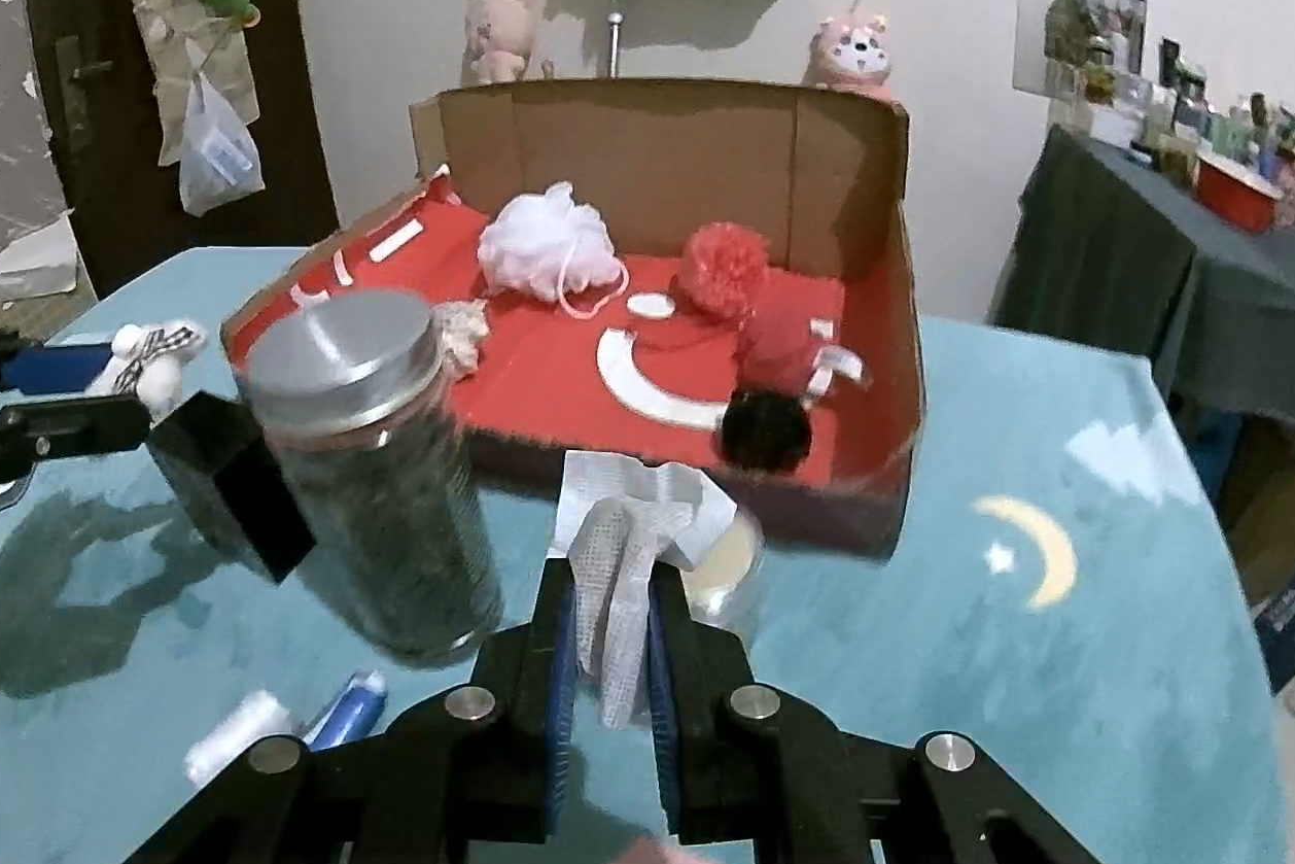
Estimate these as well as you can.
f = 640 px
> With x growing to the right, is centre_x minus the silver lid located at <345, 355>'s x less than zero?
no
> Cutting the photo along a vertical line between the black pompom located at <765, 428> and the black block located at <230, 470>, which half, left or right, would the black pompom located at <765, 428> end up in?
right
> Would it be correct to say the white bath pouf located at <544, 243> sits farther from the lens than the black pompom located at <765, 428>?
yes
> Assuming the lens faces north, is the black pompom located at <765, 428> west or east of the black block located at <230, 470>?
east
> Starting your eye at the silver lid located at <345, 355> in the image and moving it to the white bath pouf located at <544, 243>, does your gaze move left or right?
right
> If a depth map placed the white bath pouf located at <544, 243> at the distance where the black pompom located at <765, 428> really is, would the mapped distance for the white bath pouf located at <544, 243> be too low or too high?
too low
